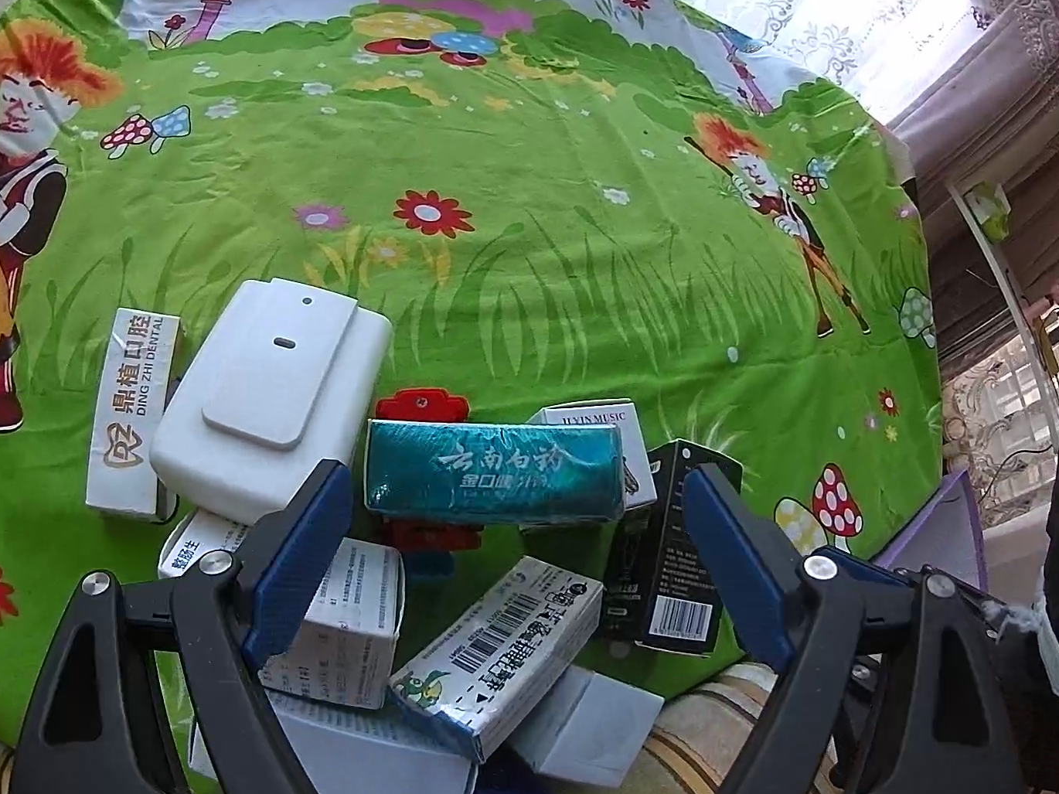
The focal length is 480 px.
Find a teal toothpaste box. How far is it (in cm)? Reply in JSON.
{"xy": [494, 471], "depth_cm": 12.0}
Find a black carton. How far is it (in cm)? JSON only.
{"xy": [668, 567], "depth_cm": 15.3}
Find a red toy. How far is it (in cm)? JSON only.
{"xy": [422, 404], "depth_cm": 15.9}
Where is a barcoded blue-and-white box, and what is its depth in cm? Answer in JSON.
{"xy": [502, 659], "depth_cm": 11.5}
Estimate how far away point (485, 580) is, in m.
0.17
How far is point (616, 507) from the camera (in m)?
0.12
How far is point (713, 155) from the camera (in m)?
0.39
